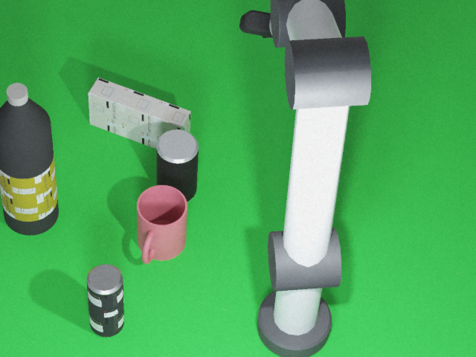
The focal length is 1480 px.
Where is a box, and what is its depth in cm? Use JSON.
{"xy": [134, 113], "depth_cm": 241.0}
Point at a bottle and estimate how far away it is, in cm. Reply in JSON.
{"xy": [27, 164], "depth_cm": 219.9}
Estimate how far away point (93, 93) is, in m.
2.418
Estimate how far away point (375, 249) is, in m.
2.369
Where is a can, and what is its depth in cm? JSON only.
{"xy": [105, 300], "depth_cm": 215.9}
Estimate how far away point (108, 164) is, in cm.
244.1
